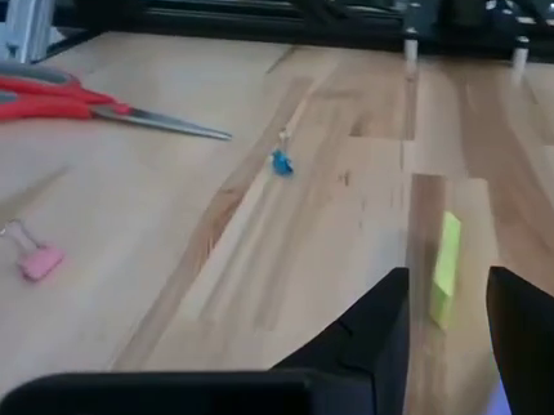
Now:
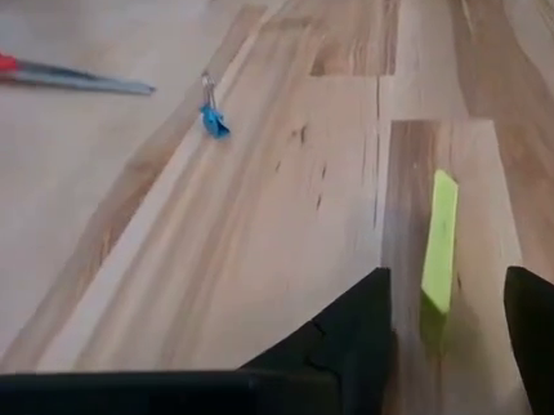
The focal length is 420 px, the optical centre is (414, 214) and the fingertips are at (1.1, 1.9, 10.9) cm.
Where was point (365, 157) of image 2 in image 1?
[392, 198]
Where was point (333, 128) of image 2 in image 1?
[369, 175]
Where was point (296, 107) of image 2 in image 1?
[341, 158]
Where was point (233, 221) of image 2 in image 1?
[300, 234]
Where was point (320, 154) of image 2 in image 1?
[360, 193]
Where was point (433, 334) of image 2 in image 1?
[438, 312]
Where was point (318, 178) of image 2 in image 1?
[359, 210]
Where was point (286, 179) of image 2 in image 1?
[336, 209]
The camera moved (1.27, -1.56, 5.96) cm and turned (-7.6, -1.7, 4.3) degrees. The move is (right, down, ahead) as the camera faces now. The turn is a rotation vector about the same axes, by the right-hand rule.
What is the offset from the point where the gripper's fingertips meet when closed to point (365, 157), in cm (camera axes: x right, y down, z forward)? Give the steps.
In image 1: (392, 198)
Lens distortion: small
Without the rotation = (392, 198) rotated by (7.6, 1.7, -4.3) degrees = (401, 143)
Disparity in x = 401 - 365 = 36 px
Pixels from centre = 401 - 414 = -13 px
Depth = (focal length × move right - pixels from centre × move ahead) / disparity = (420 × 1.27 - (-13) × 5.96) / 36 = (533.4 - (-77.48)) / 36 = 610.88 / 36 = 17.0 cm
Right of the camera = (x - centre x) × depth / focal length = (365 - 414) × 17.0 / 420 = -2.0 cm
Down from the camera = (y - centre y) × depth / focal length = (157 - 214) × 17.0 / 420 = -2.3 cm
Offset = (right, down, depth) - fingertips = (-2.0, -2.3, 17.0) - (1.1, 1.9, 10.9) = (-3.1, -4.2, 6.1) cm
Would closing now pinch that exact spot? no
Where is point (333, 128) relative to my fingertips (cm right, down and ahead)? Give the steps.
In image 1: (369, 175)
Lens distortion: small
Without the rotation = (369, 175) rotated by (7.6, 1.7, -4.3) degrees = (376, 121)
Disparity in x = 376 - 333 = 43 px
Pixels from centre = 376 - 414 = -38 px
Depth = (focal length × move right - pixels from centre × move ahead) / disparity = (420 × 1.27 - (-38) × 5.96) / 43 = (533.4 - (-226.48)) / 43 = 759.88 / 43 = 17.7 cm
Right of the camera = (x - centre x) × depth / focal length = (333 - 414) × 17.7 / 420 = -3.4 cm
Down from the camera = (y - centre y) × depth / focal length = (128 - 214) × 17.7 / 420 = -3.6 cm
Offset = (right, down, depth) - fingertips = (-3.4, -3.6, 17.7) - (1.1, 1.9, 10.9) = (-4.5, -5.5, 6.8) cm
Would closing now pinch that exact spot? no
